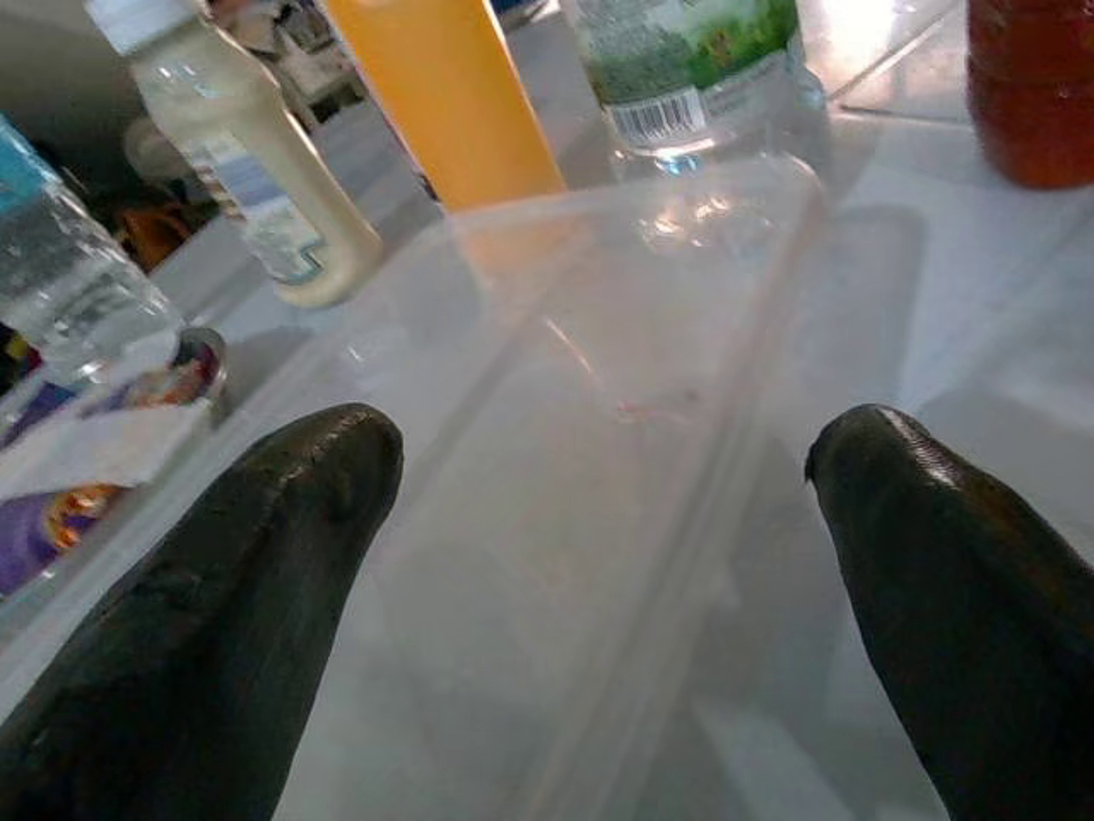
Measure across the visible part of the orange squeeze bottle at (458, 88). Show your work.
Actual span ≈ 4.6 cm
Endpoints: (388, 121), (514, 62)
Apparent span = √((514 − 388)² + (121 − 62)²) = 139 px
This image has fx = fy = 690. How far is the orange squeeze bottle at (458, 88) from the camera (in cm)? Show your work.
Depth = focal length × actual span ÷ apparent span = 690 × 4.6 ÷ 139 = 22.8 cm
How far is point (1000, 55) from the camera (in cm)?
15.5
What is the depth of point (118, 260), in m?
0.36
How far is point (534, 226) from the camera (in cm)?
25.0
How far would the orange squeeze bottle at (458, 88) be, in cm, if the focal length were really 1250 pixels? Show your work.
Depth = focal length × actual span ÷ apparent span = 1250 × 4.6 ÷ 139 = 41.4 cm
